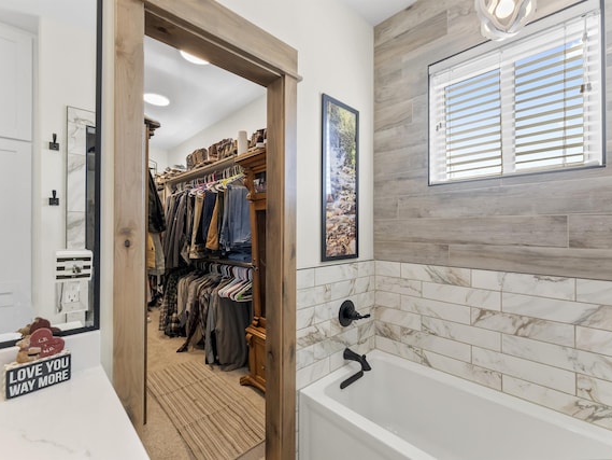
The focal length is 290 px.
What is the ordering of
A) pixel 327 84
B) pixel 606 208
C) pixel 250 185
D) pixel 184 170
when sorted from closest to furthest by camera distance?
pixel 606 208
pixel 327 84
pixel 250 185
pixel 184 170

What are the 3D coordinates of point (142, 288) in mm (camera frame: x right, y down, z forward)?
(-548, 194, 941)

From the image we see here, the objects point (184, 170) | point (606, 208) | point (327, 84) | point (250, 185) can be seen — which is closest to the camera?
point (606, 208)

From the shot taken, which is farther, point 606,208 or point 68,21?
point 606,208

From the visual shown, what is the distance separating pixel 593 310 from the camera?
4.06 feet

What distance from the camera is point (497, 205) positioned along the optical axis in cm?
148

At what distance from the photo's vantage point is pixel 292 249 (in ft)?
4.67

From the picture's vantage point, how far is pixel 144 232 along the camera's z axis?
0.95m

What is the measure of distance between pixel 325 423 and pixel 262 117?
253 cm

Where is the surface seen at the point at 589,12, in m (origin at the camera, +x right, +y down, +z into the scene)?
(1.21, -0.93, 1.26)

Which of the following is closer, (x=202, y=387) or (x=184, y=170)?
(x=202, y=387)

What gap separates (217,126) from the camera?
349 cm

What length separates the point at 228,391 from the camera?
7.24 feet

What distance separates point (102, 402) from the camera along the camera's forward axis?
2.26ft

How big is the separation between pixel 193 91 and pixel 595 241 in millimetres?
3061

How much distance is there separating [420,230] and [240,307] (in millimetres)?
1697

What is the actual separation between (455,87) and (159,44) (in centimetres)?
197

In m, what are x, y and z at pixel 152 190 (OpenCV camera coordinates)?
(-1.12, -0.29, 2.04)

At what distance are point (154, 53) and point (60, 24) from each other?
4.92 ft

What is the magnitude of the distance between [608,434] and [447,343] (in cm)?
63

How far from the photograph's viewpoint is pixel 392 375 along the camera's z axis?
178 cm

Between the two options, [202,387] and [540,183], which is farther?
[202,387]

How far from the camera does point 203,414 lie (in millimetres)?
1937
